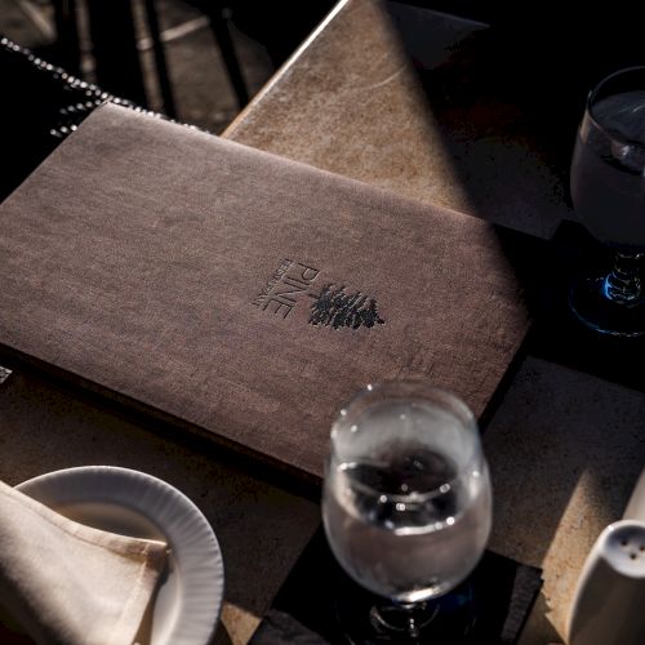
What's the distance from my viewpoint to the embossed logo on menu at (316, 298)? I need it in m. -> 0.922 m
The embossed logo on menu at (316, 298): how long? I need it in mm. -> 70 mm
